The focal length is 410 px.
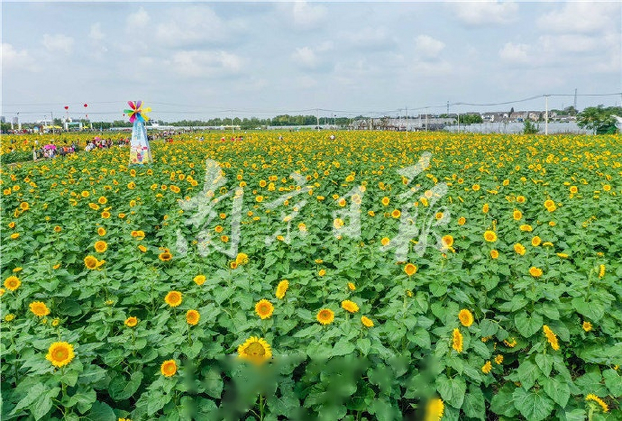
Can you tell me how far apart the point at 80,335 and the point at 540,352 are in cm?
292

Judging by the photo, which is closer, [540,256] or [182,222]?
[540,256]

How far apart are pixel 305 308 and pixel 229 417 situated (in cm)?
107

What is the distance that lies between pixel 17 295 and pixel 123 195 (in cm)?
456

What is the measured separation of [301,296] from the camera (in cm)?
318

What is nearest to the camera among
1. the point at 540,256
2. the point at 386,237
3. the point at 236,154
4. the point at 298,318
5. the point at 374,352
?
the point at 374,352

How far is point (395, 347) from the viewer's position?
2.76 metres

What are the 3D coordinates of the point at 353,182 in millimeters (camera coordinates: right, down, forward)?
(977, -635, 9289)

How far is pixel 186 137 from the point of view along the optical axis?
119 ft

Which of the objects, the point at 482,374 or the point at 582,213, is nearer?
the point at 482,374

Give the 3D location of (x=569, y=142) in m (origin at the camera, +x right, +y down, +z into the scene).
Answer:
(11.56, -3.05, 18.17)

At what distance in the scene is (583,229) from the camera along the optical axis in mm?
4914

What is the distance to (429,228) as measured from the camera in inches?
191

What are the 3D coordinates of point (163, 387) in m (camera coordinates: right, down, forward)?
(-0.82, 0.98, 2.25)

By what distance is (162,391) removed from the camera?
233 cm

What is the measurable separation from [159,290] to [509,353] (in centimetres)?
292

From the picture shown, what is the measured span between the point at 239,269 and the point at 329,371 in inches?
40.2

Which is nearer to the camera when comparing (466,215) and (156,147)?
(466,215)

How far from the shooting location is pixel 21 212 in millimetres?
6121

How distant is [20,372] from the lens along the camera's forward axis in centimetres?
249

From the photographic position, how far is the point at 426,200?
585 cm

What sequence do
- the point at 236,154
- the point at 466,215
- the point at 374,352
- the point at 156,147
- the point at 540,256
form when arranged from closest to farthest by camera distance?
the point at 374,352 → the point at 540,256 → the point at 466,215 → the point at 236,154 → the point at 156,147

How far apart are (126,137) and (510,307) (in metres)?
40.0
